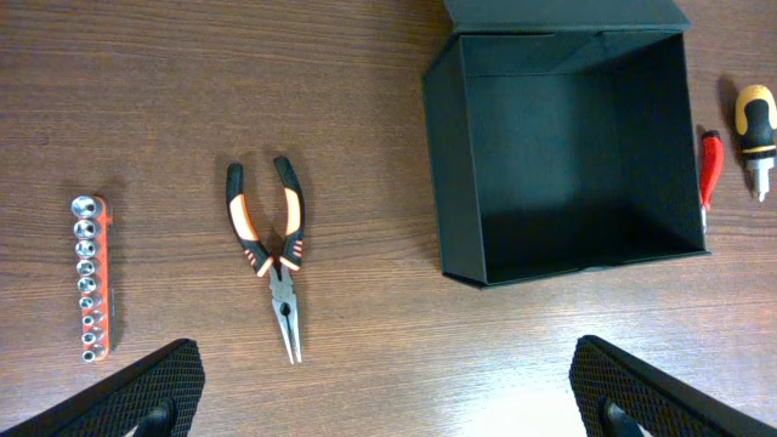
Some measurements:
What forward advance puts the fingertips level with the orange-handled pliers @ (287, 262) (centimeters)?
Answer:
19.1
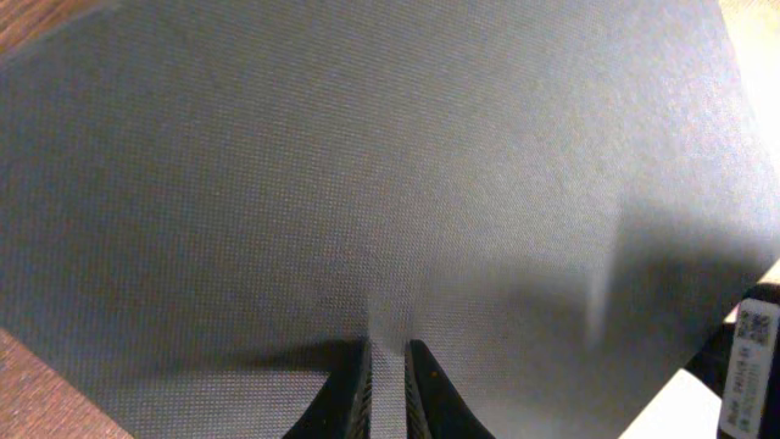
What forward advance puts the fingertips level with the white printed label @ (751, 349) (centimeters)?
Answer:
2.7
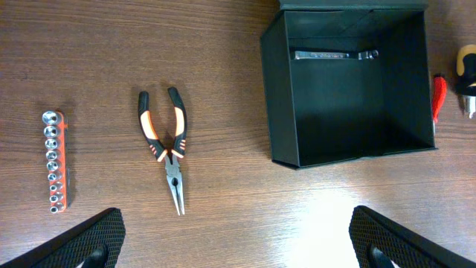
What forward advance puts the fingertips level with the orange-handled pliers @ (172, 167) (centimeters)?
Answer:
18.7
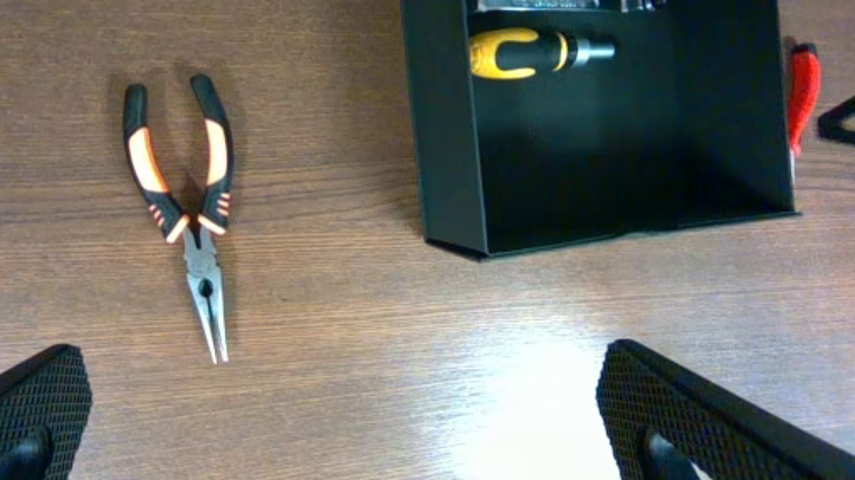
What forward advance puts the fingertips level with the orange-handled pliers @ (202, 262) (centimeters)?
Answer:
18.5
